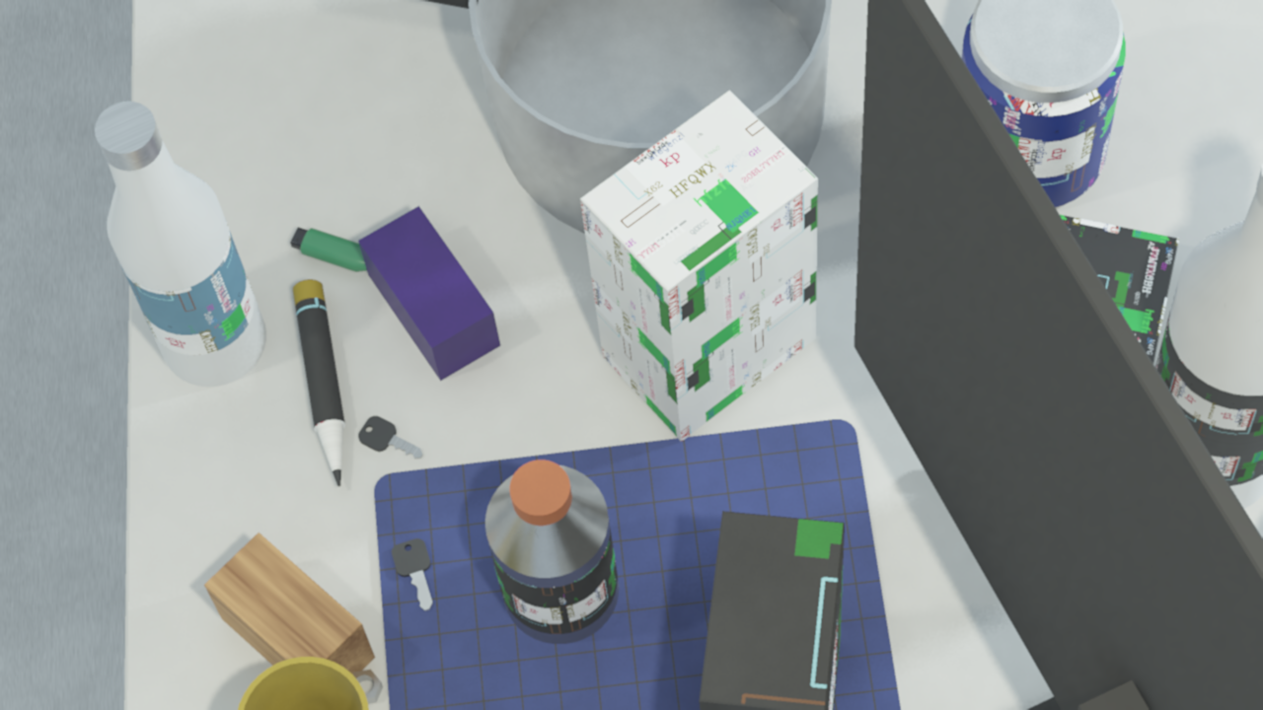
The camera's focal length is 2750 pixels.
**Question:** please estimate depth for the key at x=414, y=567
[1] 1.48 meters [2] 2.09 meters
**Answer:** [1]

**Question:** For this image, determine the depth of the spot at pixel x=523, y=201.
[1] 1.59 meters [2] 2.24 meters [3] 3.15 meters [4] 1.13 meters
**Answer:** [1]

**Question:** Please determine how far apart the block at x=429, y=293 and the bottle at x=178, y=254 are.
[1] 0.50 meters [2] 0.89 meters [3] 0.16 meters [4] 0.28 meters
**Answer:** [3]

**Question:** Could you work out the distance between the jar at x=1051, y=83 and the spot at pixel x=784, y=143?
[1] 0.23 meters [2] 0.16 meters
**Answer:** [2]

**Question:** Please tell me the depth of the spot at pixel x=784, y=143 as seen from the camera.
[1] 2.46 meters [2] 1.53 meters
**Answer:** [2]

**Question:** From where this photo was taken, how far away is the spot at pixel x=574, y=630?
[1] 0.69 meters [2] 1.45 meters
**Answer:** [2]

**Question:** Along the viewing direction, how far away is the block at x=429, y=293?
[1] 1.52 meters [2] 3.01 meters [3] 2.14 meters [4] 4.24 meters
**Answer:** [1]

